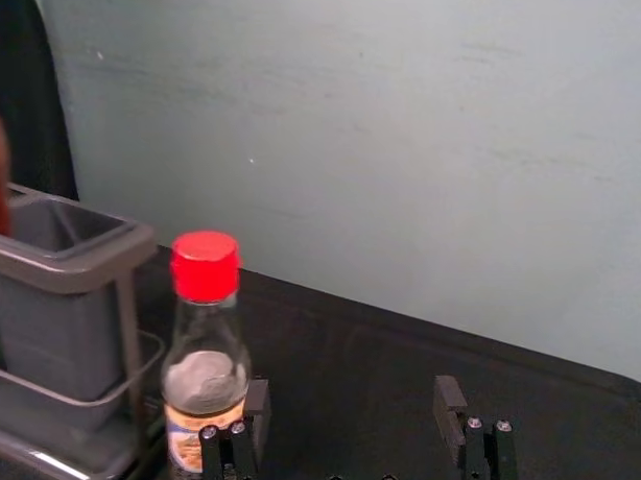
* **camera range to the spot at pixel (501, 266):** 699 mm
* **measured depth of the spot at pixel (94, 282):** 182 mm
* **viewer distance to the spot at pixel (168, 126):** 786 mm
* **the spot at pixel (217, 341) depth estimate:** 203 mm
* **closer: the spot at pixel (295, 341) or the spot at pixel (573, 232):** The spot at pixel (295, 341)
